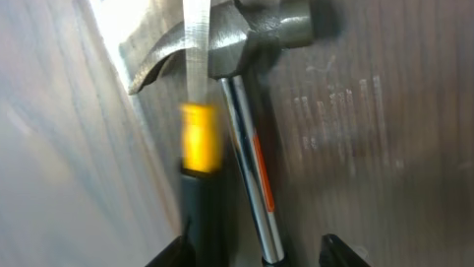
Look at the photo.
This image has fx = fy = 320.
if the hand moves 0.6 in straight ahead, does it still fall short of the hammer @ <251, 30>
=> yes
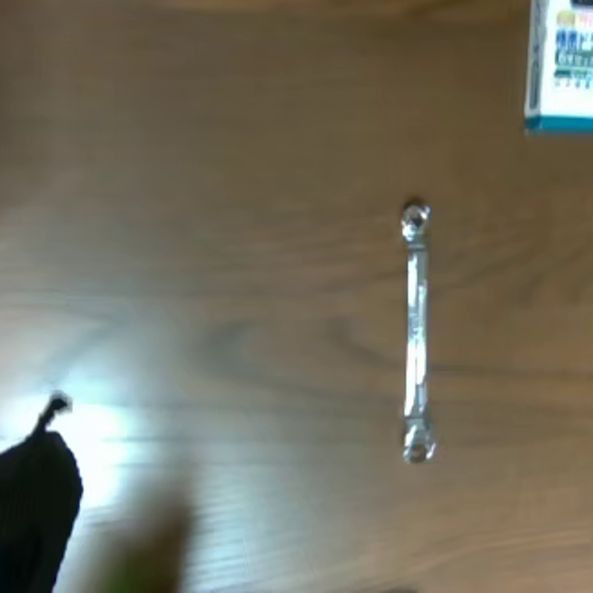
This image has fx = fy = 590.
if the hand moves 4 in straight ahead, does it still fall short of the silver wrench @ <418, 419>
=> yes
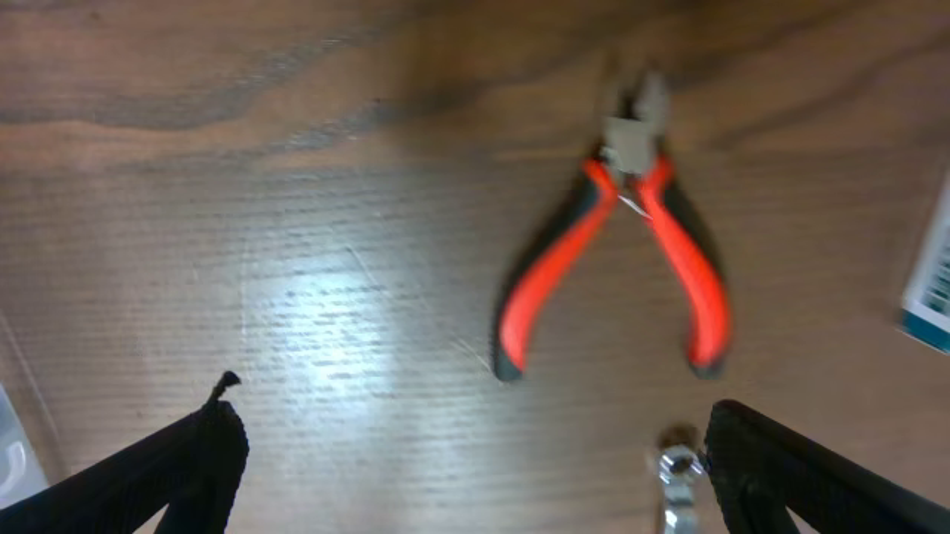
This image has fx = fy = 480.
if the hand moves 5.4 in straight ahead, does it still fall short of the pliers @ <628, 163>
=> no
